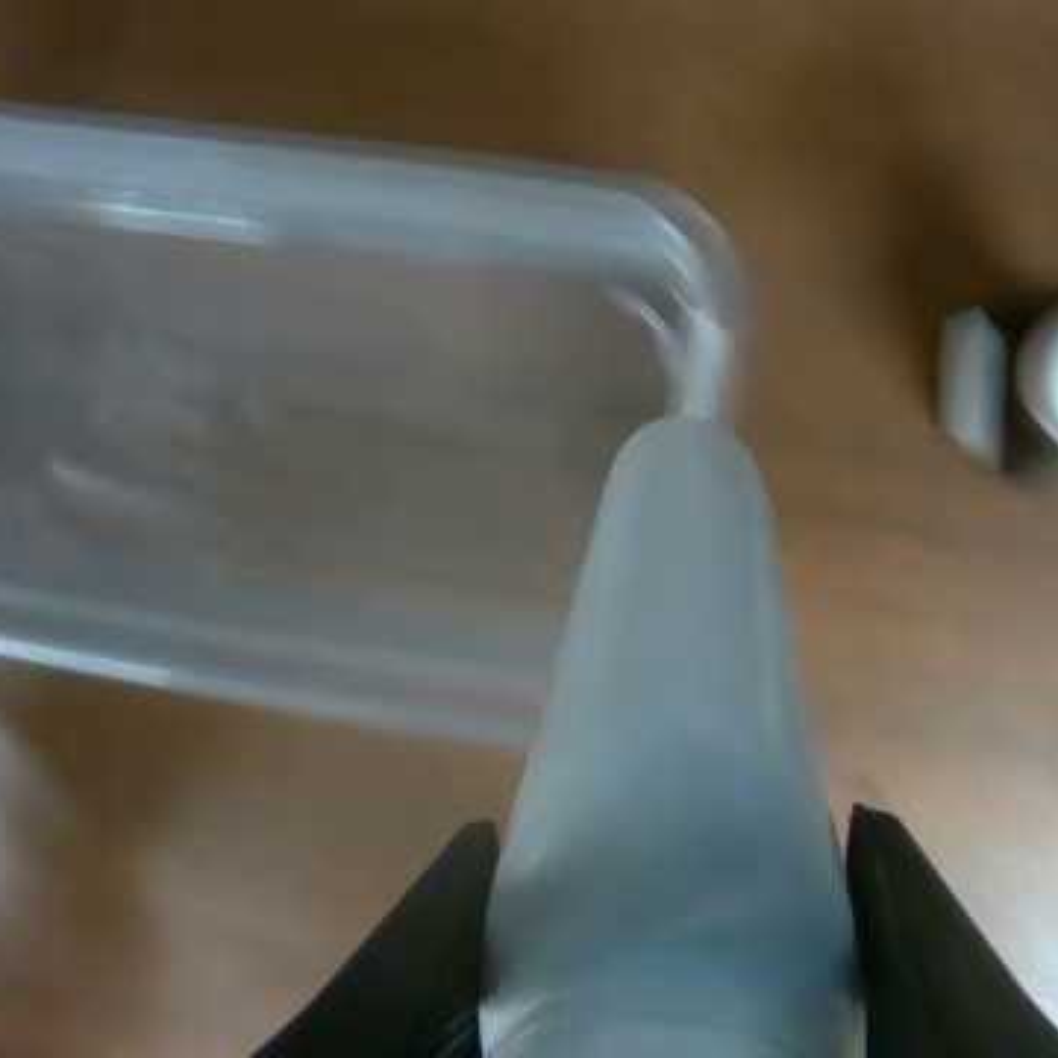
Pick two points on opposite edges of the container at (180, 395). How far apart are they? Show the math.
Actual size: about 19.7 cm
Edge pixels: (161, 683), (227, 132)
Size in pixels = sqrt((227 - 161)^2 + (683 - 132)^2) = 555 px
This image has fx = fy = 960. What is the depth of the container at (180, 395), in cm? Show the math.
Depth = focal length * actual size / size in pixels = 960 * 19.7 / 555 = 34.1 cm
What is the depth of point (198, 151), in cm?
32.1
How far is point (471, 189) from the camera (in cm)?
31.1
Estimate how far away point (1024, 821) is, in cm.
31.9
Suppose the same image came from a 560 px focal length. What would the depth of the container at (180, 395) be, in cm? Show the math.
Depth = focal length * actual size / size in pixels = 560 * 19.7 / 555 = 19.9 cm
